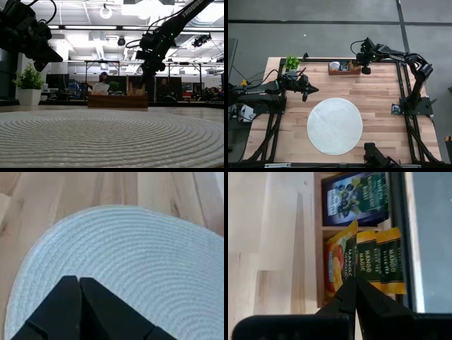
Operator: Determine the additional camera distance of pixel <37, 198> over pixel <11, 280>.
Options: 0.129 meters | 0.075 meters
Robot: 0.075 meters
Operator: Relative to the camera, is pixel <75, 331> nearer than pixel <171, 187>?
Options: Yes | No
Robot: Yes
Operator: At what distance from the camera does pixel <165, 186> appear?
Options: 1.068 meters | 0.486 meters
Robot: 0.486 meters
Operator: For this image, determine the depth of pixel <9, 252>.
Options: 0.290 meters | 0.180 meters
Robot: 0.290 meters
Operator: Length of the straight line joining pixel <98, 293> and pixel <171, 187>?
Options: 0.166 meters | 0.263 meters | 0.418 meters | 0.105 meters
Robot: 0.418 meters
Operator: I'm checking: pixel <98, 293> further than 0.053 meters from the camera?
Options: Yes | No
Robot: Yes
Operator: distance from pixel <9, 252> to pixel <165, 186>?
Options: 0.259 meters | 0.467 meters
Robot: 0.259 meters
